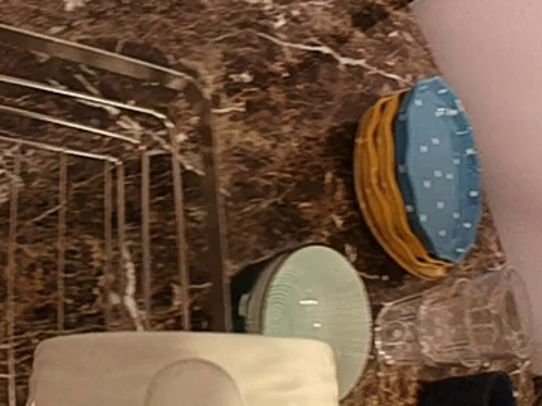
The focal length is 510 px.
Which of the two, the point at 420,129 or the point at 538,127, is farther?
the point at 538,127

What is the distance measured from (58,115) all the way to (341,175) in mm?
294

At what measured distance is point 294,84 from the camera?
0.518m

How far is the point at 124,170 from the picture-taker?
1.175 feet

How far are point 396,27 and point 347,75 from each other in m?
0.205

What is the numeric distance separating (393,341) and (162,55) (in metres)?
0.340

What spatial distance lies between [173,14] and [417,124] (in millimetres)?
262

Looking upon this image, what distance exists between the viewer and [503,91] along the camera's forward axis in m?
0.797

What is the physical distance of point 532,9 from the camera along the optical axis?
0.734 meters

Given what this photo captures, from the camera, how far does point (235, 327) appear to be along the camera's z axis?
32.2cm

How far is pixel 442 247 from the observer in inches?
20.59

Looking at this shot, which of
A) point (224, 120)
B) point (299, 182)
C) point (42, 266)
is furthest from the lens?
point (299, 182)

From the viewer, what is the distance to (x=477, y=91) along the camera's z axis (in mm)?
830

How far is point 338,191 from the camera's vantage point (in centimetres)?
51.5

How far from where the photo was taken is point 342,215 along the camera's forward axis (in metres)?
0.509

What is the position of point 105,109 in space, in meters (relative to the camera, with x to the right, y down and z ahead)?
(-0.121, -0.069, 0.360)

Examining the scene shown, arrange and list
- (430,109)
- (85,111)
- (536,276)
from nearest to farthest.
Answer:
(85,111)
(430,109)
(536,276)

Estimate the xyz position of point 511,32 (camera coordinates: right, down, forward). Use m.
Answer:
(0.412, -0.278, 0.768)

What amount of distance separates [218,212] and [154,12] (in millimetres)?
185

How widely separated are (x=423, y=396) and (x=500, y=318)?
156 mm

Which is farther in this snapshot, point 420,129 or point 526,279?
point 526,279

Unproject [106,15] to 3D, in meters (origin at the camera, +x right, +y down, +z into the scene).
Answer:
(-0.131, -0.154, 0.385)

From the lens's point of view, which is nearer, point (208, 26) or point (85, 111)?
point (85, 111)
